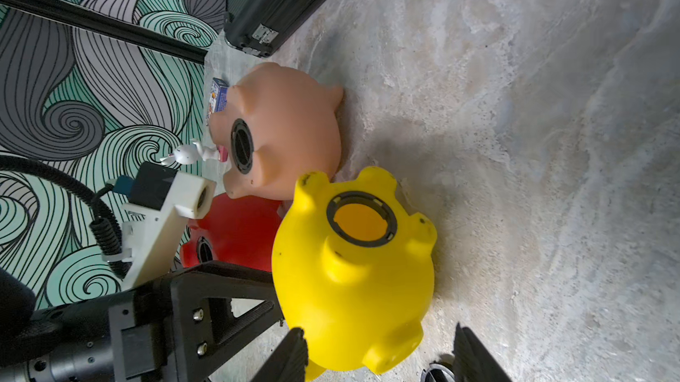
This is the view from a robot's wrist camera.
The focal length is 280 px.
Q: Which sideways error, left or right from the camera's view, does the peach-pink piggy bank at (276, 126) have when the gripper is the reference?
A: Left
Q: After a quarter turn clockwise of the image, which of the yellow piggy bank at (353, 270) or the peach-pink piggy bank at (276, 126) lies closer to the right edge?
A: The peach-pink piggy bank
